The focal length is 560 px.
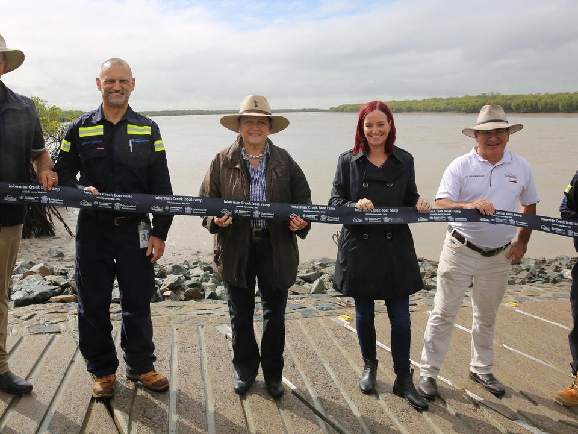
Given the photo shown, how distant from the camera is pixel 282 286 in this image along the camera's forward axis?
3576 mm

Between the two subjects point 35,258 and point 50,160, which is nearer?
point 50,160

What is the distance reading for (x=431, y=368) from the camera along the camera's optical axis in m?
3.87

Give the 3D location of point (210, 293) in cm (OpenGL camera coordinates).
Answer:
(-96, -93, -683)

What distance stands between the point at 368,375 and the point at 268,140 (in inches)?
68.9

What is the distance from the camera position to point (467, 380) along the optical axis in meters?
4.07

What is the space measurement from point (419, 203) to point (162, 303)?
339 centimetres

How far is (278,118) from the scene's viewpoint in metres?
3.73

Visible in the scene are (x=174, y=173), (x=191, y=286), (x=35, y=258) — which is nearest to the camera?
(x=191, y=286)

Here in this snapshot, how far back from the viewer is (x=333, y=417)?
3.48m

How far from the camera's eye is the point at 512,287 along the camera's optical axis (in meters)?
7.53

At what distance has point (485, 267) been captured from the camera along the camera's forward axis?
3.83m

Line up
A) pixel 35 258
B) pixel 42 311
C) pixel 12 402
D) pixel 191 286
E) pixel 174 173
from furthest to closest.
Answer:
pixel 174 173
pixel 35 258
pixel 191 286
pixel 42 311
pixel 12 402

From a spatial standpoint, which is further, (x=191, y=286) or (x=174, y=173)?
(x=174, y=173)

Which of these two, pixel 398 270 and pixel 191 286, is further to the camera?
pixel 191 286

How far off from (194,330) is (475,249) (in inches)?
94.9

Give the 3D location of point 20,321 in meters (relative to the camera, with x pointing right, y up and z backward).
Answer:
(-2.41, -0.94, -4.99)

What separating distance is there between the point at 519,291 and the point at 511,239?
357 cm

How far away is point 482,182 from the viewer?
3.89 metres

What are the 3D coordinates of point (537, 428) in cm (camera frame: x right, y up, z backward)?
(151, -129, -346)

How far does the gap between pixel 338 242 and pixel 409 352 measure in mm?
885

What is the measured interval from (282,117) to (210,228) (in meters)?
0.87

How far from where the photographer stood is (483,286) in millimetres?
3864
